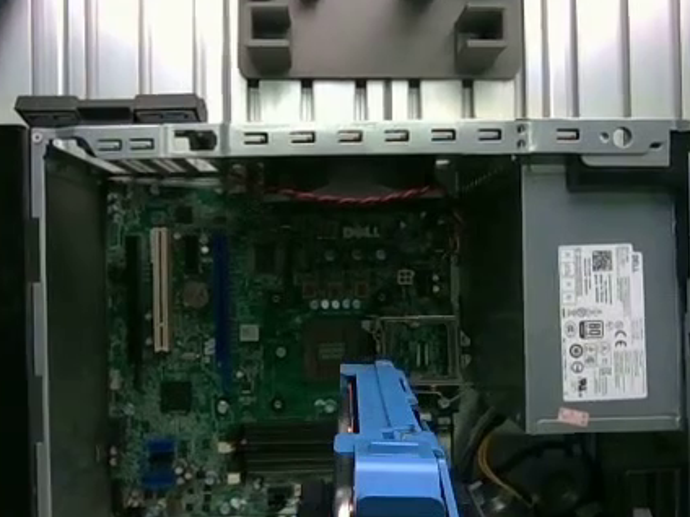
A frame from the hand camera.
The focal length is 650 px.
Could you work out the distance between the green motherboard at (x=292, y=332) and the point at (x=407, y=412)? Round it. Around 28 cm.
How much is the distance from the point at (x=124, y=434) to the point at (x=679, y=202)? Round it. Around 38 cm.
Say the depth of the point at (x=124, y=434). Round it. Around 45 cm.
What's the range from the camera to the green motherboard at (x=292, y=332)? Round it. Around 46 cm.
Of the point at (x=422, y=402) and the point at (x=679, y=202), which has the smaller depth? The point at (x=679, y=202).
Figure out whether the point at (x=196, y=0) or the point at (x=521, y=202) is nearer the camera. The point at (x=521, y=202).
What distance is the point at (x=340, y=504) from the camera at? Round it. Around 13 cm.
If I'm looking through this camera, how far away is the point at (x=407, y=412)? Round it. Around 18 cm.
